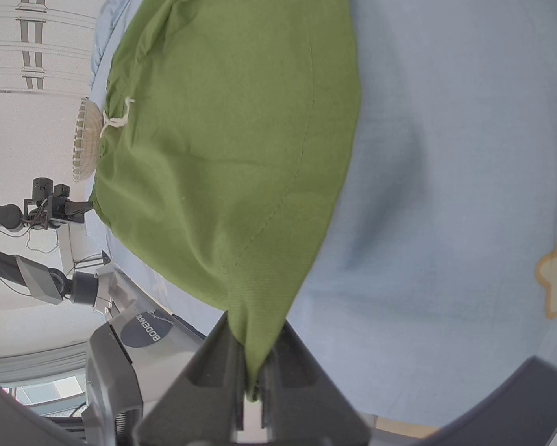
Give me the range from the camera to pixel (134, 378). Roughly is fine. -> about 15 cm
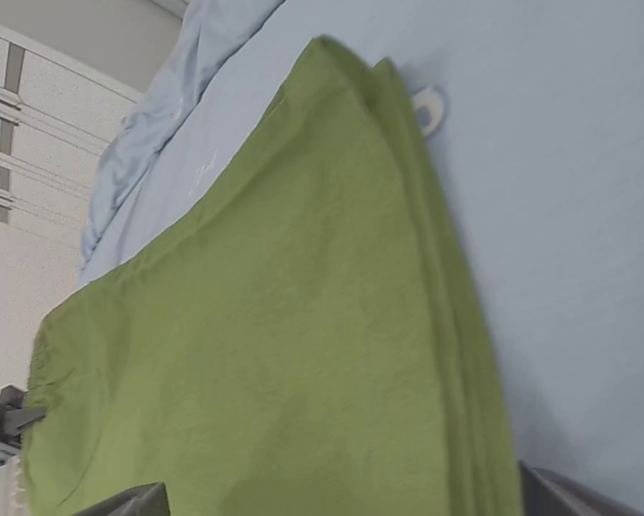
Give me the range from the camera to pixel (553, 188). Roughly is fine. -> about 9 cm
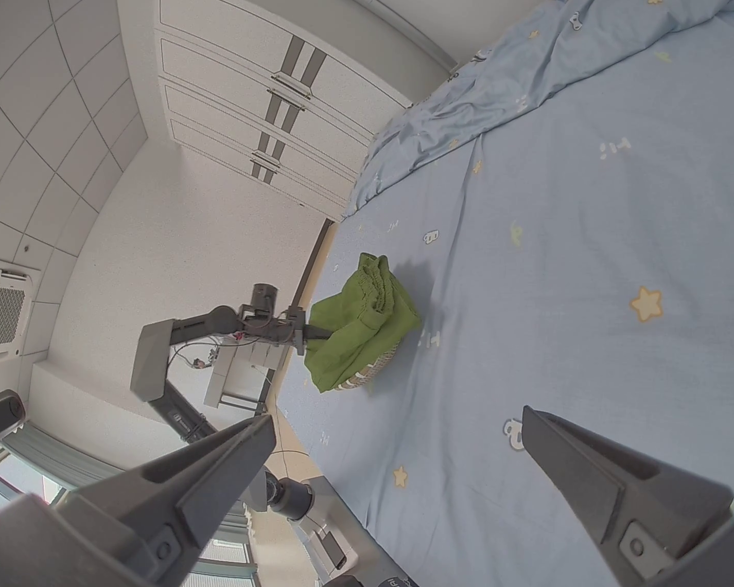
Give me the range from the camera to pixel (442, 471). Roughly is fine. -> about 33 cm
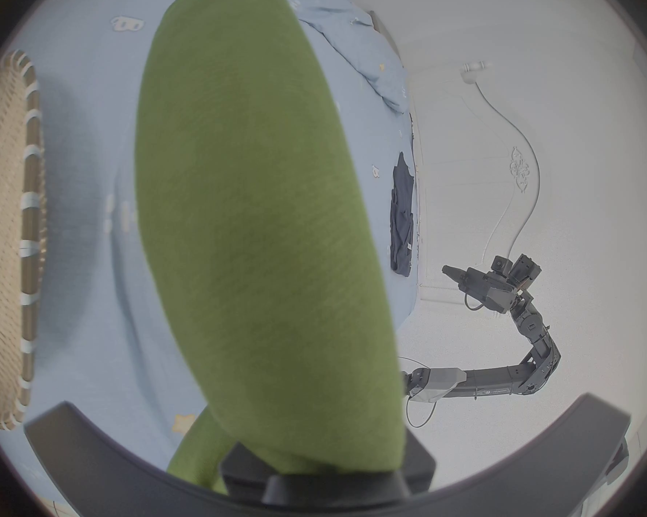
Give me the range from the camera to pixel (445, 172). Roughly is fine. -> about 83 cm
